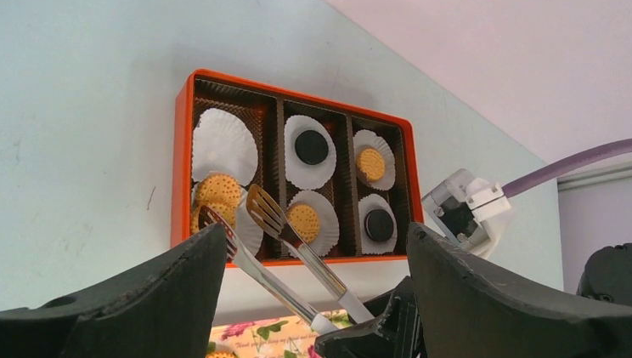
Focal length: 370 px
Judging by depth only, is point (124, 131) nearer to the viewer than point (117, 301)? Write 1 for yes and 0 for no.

0

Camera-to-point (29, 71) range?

roughly 33.9cm

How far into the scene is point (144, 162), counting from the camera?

roughly 37.7cm

